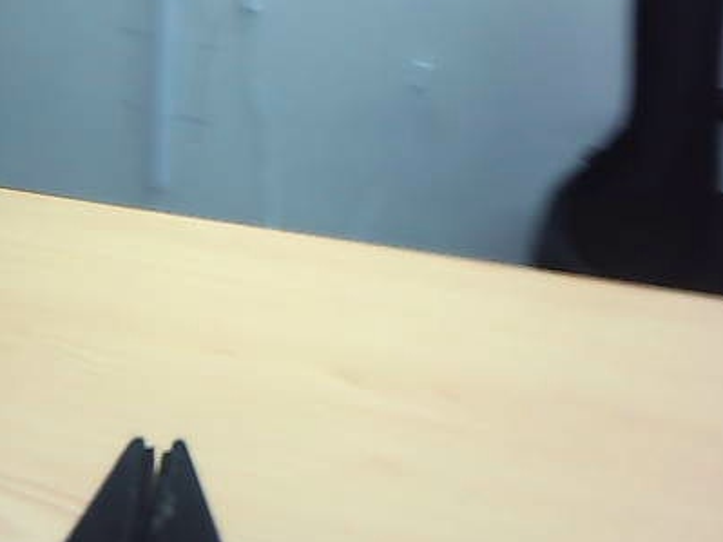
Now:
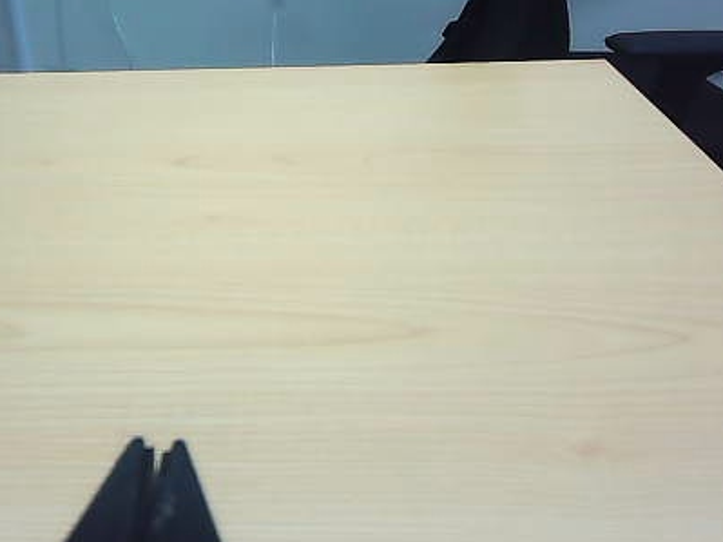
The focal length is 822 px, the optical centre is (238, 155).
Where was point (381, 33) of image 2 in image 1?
[517, 137]
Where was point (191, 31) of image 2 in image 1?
[326, 105]
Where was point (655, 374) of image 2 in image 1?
out of view
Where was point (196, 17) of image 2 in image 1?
[334, 92]
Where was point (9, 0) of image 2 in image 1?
[160, 50]
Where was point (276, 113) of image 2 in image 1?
[441, 322]
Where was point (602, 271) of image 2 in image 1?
out of view
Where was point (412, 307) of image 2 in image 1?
out of view
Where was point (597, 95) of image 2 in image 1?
out of view
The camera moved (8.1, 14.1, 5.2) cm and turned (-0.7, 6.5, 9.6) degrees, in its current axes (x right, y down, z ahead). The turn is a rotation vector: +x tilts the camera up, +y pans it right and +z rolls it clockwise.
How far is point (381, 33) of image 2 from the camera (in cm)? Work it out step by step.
Match in image 1: (517, 137)
Lens distortion: small
Without the rotation = (517, 137) rotated by (0.7, -6.5, -9.6) degrees = (410, 90)
Shift in y = 90 - 33 = 57 px
Pixels from centre = 90 - 155 = -65 px
Depth = (focal length · move down - pixels from centre · move ahead) / shift = (822 · 14.1 - (-65) · 5.2) / 57 = (11590.2 - (-338)) / 57 = 11928.2 / 57 = 209.3 cm
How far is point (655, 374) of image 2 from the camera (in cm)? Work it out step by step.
Match in image 1: out of view, so can't triangulate
Estimated depth ≈ 37.0 cm
